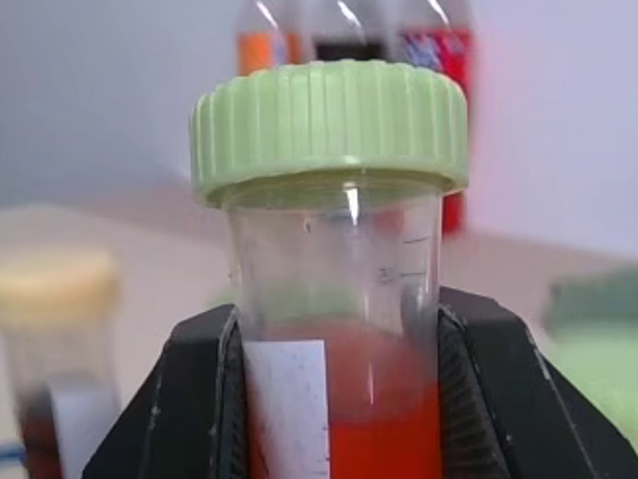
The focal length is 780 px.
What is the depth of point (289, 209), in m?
0.080
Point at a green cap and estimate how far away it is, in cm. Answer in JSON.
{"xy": [346, 114], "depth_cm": 7.5}
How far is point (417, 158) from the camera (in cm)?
7.7
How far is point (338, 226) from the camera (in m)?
0.079
